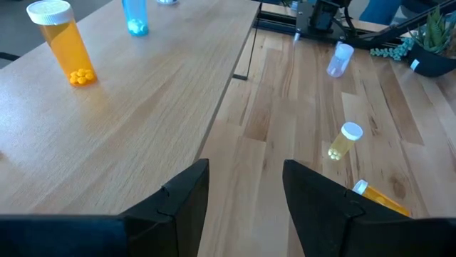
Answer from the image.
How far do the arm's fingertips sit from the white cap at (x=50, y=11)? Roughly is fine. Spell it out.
One hundred seventy-one millimetres
